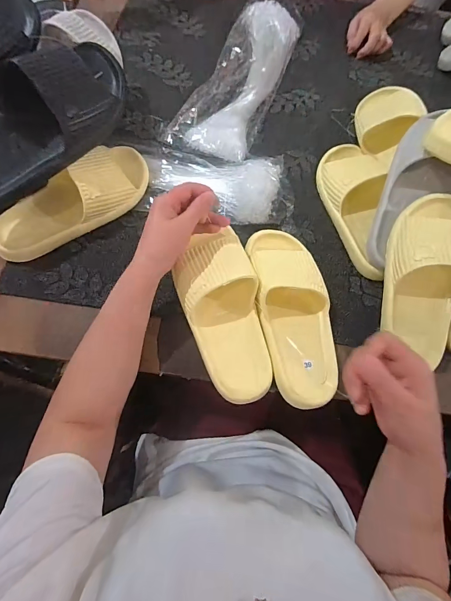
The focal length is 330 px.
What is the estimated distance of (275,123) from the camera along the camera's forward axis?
63.6 centimetres

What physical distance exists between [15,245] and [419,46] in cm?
92.7

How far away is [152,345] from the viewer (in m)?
0.448

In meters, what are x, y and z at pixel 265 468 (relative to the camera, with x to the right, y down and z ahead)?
(0.055, 0.231, 0.458)

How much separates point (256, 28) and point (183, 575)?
88.2 centimetres

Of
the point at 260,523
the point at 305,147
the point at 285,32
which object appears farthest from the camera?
the point at 285,32

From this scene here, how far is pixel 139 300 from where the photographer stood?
39.5 cm

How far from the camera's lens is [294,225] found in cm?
54.2

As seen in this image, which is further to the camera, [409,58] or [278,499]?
[409,58]

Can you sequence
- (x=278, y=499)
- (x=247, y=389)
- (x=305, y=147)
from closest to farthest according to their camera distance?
1. (x=278, y=499)
2. (x=247, y=389)
3. (x=305, y=147)

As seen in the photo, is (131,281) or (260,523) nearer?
(260,523)

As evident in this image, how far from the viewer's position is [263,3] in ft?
2.309

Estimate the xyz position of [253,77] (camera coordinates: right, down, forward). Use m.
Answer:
(0.056, -0.438, 0.653)

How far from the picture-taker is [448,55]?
0.721m

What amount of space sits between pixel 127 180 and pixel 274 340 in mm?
330

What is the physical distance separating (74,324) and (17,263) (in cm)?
12.3

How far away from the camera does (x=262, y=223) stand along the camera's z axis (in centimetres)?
52.8

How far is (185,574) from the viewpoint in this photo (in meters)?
0.256

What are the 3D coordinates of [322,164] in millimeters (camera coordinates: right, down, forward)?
(167, -236, 575)

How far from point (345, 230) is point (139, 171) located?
340mm

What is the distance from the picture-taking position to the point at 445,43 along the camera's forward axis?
0.756 meters

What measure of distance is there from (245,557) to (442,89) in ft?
3.054

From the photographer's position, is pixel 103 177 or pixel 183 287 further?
pixel 103 177
